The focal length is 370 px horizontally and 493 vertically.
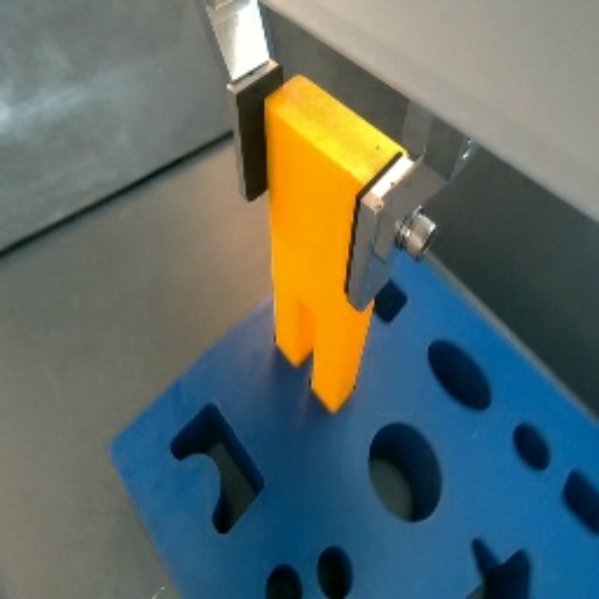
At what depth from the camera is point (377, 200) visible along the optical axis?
10.5 centimetres

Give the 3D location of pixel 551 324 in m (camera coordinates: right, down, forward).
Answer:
(0.212, 0.015, 0.296)

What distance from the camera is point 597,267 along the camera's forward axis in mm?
266

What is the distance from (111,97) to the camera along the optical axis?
348mm

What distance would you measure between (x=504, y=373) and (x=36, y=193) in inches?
15.38

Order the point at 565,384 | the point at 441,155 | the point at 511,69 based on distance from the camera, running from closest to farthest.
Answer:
the point at 511,69 → the point at 441,155 → the point at 565,384

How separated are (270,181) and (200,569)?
0.144m

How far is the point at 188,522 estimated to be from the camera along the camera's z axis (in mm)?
187

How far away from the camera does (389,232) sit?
108mm

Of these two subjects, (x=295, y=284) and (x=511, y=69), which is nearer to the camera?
(x=511, y=69)

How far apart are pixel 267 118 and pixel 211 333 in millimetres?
187

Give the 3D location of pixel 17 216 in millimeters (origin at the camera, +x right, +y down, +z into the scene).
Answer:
(-238, -54, 313)

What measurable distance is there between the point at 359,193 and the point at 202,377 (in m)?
0.147

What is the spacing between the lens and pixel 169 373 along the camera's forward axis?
10.96 inches

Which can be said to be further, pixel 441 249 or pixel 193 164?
pixel 193 164

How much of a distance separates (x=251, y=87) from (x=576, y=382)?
315 millimetres

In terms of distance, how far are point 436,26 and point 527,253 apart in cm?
28.0

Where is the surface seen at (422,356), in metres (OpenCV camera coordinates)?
(0.086, 0.029, 0.242)

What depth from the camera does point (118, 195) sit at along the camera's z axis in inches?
14.02

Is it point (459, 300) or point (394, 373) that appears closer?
point (394, 373)

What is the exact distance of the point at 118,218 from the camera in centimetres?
34.4

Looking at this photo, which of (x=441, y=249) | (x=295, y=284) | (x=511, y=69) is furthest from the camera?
(x=441, y=249)

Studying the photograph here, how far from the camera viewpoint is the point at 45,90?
1.057ft
